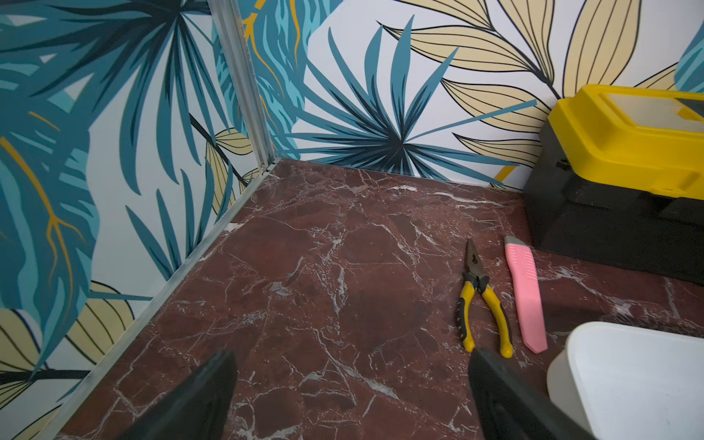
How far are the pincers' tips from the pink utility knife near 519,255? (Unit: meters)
0.351 m

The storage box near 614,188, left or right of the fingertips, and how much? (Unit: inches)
right by 11.3 in

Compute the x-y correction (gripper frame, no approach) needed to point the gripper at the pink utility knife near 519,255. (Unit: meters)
right by 0.240 m / down by 0.115 m

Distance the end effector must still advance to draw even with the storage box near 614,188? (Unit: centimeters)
19.1 cm

